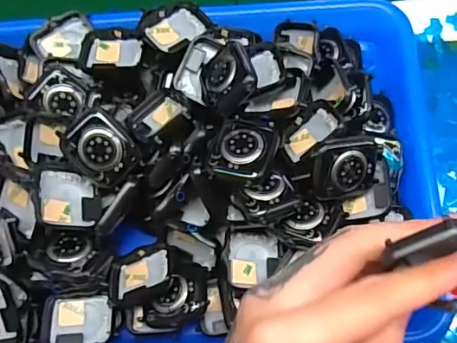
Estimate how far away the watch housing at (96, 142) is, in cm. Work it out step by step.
Endpoints: (75, 121), (125, 176)
Actual span ~ 4.5 cm
Span in pixels = sqrt((125 - 75)**2 + (176 - 121)**2) = 74 px
Focal length ~ 480 px
Distance from the camera = focal length * actual span / span in pixels = 480 * 4.5 / 74 = 29.2 cm
